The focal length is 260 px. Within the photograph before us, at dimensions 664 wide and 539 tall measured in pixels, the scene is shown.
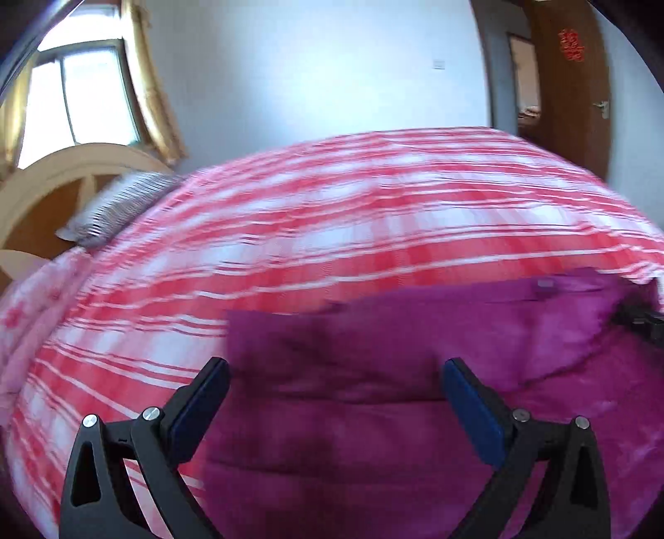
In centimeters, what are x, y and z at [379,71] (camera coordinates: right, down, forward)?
(34.8, -164.4, 142.8)

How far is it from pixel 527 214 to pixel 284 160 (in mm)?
755

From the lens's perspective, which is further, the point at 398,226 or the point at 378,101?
the point at 378,101

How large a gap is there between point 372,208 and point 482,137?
0.755 metres

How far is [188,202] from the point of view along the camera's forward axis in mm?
665

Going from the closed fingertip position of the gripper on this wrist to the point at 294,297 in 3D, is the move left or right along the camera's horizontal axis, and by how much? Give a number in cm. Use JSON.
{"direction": "left", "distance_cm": 4.1}

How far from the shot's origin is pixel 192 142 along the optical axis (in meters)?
1.736

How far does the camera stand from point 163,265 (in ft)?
1.193

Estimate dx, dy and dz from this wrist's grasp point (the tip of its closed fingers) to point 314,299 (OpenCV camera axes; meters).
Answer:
(-0.019, -0.021, 0.118)

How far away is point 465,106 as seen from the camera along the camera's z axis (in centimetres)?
153.9

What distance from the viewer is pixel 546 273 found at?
202mm

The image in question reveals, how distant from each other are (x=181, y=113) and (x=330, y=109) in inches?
50.14

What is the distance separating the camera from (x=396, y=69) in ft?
4.614

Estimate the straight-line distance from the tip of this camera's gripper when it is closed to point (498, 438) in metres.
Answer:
0.091

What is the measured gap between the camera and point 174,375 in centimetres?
19.6

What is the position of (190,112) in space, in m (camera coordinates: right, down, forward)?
(-1.246, -1.488, 1.566)

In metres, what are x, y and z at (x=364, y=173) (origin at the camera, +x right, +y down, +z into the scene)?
(0.063, -0.232, 0.493)

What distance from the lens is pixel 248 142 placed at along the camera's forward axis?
1805mm

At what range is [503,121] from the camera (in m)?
2.597

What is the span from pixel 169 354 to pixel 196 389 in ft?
0.599

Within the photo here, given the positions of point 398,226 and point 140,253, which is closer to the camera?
point 398,226

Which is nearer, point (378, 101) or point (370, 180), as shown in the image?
point (370, 180)

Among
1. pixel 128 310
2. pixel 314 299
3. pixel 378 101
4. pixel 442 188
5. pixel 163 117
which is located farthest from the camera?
pixel 378 101

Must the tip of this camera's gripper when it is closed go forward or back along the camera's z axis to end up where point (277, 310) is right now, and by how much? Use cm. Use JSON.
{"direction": "forward", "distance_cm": 11.6}

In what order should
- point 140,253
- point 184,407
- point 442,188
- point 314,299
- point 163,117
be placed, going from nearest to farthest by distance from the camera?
1. point 184,407
2. point 314,299
3. point 442,188
4. point 140,253
5. point 163,117

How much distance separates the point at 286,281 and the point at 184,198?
0.721m

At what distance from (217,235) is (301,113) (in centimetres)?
179.7
